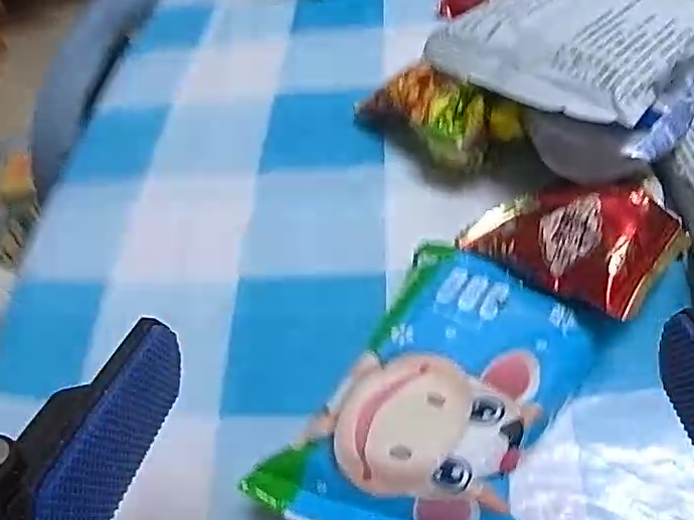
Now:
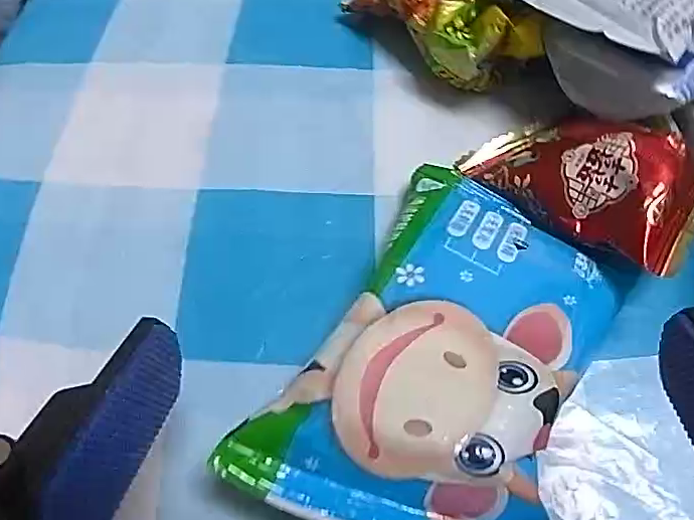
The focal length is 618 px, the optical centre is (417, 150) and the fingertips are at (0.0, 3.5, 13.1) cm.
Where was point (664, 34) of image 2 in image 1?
[622, 102]
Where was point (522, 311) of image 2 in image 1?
[497, 357]
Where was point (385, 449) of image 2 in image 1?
[376, 471]
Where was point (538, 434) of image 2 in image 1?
[505, 456]
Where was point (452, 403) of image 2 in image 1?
[431, 433]
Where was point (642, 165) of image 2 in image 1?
[606, 222]
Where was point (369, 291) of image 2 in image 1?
[369, 350]
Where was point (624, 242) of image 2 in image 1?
[592, 292]
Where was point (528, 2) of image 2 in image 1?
[500, 92]
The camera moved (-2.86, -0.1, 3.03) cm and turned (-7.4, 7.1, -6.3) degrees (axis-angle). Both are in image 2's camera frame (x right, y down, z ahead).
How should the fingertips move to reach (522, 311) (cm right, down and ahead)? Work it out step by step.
Same point in image 1: (497, 357)
Lens distortion: small
With the camera's turn undone = (497, 357) rotated by (7.4, -7.1, 6.3) degrees = (401, 274)
Shift in x = 401 - 522 = -121 px
Pixels from centre = 401 - 417 = -16 px
Depth = (focal length * move right - pixels from centre * move ahead) / shift = (618 * (-2.86) - (-16) * 3.03) / (-121) = (-1767.48 - (-48.48)) / (-121) = -1719 / (-121) = 14.2 cm
Right of the camera = (x - centre x) * depth / focal length = (522 - 417) * 14.2 / 618 = 2.4 cm
Down from the camera = (y - centre y) * depth / focal length = (311 - 150) * 14.2 / 618 = 3.7 cm
Offset = (right, down, depth) - fingertips = (2.4, 3.7, 14.2) - (0.0, 3.5, 13.1) = (2.4, 0.2, 1.1) cm
Between the fingers? maybe
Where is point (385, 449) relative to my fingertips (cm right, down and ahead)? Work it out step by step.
Same point in image 1: (376, 471)
Lens distortion: large, but it mostly cancels out here
With the camera's turn undone = (376, 471) rotated by (7.4, -7.1, 6.3) degrees = (273, 370)
Shift in x = 273 - 385 = -112 px
Pixels from centre = 273 - 417 = -144 px
Depth = (focal length * move right - pixels from centre * move ahead) / shift = (618 * (-2.86) - (-144) * 3.03) / (-112) = (-1767.48 - (-436.32)) / (-112) = -1331.16 / (-112) = 11.9 cm
Right of the camera ≈ -0.7 cm
Down from the camera ≈ 6.3 cm
Offset = (right, down, depth) - fingertips = (-0.7, 6.3, 11.9) - (0.0, 3.5, 13.1) = (-0.7, 2.8, -1.2) cm
Between the fingers? no
